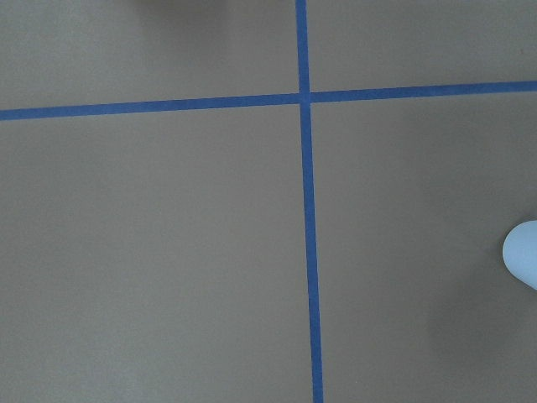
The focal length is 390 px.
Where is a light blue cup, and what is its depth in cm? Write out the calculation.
Position in the image: (521, 241)
Edges: (519, 224), (519, 279)
Size in the image = 279 - 224 = 55 px
Actual size ≈ 5.0 cm
Depth = focal length × actual size / size in the image = 390 × 5.0 / 55 = 35.5 cm
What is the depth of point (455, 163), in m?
0.370
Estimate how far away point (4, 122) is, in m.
0.380
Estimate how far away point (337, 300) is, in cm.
37.9
